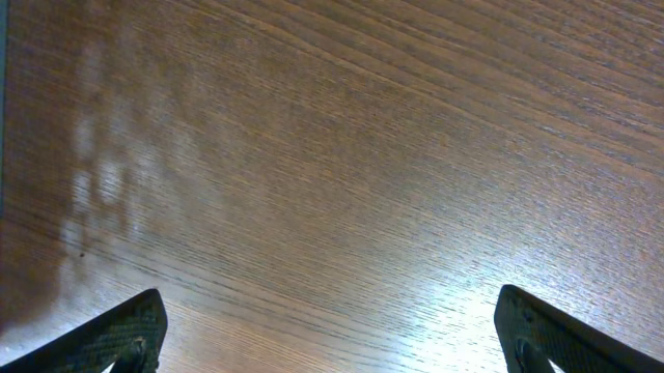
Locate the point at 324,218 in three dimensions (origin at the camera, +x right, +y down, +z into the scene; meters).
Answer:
(-0.005, 0.017, 0.187)

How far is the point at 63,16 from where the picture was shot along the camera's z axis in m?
0.169

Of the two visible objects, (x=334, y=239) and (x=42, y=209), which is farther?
(x=42, y=209)

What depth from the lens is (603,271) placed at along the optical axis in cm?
17.5

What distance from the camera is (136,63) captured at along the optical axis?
0.172 m

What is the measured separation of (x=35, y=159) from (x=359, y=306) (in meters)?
0.215

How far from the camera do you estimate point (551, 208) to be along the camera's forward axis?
0.168 m

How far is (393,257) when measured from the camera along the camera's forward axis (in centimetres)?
18.9

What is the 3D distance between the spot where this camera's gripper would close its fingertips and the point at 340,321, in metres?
0.126

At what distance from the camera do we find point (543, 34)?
143mm

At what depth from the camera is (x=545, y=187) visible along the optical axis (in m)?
0.164

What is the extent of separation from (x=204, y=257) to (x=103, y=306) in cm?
9.7

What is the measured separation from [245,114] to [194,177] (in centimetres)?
4.9

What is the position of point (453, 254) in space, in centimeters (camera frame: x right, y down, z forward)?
(6.6, 3.7, 18.4)

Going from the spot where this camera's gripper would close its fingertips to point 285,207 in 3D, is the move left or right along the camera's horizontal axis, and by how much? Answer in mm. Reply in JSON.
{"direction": "left", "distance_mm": 26}

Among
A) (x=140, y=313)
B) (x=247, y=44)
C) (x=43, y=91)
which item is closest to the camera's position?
(x=140, y=313)

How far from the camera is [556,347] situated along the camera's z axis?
0.070 metres

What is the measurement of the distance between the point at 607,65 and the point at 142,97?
0.730 feet

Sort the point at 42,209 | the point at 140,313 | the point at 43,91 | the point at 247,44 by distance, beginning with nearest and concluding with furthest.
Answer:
the point at 140,313
the point at 247,44
the point at 43,91
the point at 42,209

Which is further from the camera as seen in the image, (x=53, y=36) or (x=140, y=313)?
(x=53, y=36)

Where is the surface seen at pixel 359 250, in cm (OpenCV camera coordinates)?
(1.5, 3.6, 19.1)

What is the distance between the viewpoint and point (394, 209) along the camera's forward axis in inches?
7.07

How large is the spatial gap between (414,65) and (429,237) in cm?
8.9

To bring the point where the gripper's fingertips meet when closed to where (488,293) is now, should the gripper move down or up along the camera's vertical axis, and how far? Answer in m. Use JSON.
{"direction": "down", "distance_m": 0.026}

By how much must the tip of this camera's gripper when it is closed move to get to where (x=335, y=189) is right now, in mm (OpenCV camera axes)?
(2, -33, 85)

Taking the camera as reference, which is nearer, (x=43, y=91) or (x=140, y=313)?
(x=140, y=313)

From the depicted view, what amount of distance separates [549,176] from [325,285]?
133 millimetres
